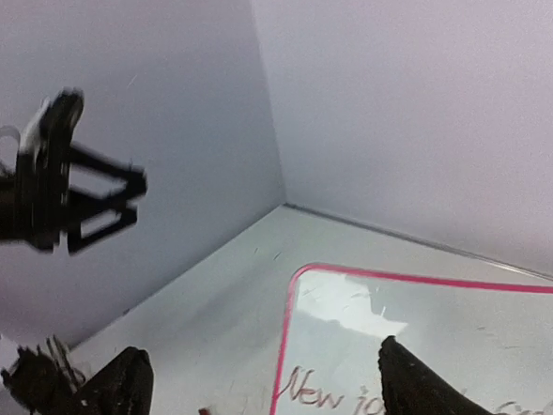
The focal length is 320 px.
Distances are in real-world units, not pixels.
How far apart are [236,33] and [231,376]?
76.8cm

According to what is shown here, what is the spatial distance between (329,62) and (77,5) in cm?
55.6

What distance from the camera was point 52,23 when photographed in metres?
0.42

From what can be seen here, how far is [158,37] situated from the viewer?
1.938 feet

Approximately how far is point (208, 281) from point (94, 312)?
0.894 ft

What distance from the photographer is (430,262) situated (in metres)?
0.64

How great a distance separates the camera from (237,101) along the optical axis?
795 millimetres

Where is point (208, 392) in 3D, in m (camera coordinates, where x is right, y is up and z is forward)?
(-0.106, -0.299, 0.455)

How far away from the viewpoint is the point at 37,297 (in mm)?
504

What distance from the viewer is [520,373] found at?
0.20m

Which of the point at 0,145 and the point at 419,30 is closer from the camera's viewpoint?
the point at 0,145

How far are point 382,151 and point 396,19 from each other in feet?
0.98

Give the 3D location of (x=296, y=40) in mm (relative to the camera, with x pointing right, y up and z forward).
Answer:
(51, 407, 720)

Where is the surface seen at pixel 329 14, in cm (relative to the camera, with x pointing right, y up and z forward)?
(12.1, 43.0, 63.0)

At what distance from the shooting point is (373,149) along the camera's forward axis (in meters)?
0.73

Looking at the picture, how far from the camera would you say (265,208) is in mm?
956

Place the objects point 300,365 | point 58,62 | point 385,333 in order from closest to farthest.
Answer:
point 385,333 → point 300,365 → point 58,62

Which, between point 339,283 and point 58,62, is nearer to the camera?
point 339,283

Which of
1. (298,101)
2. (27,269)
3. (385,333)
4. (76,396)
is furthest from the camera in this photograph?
(298,101)

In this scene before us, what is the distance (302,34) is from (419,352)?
70.9 centimetres

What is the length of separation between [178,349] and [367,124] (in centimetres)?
62.0

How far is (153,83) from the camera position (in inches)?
24.10
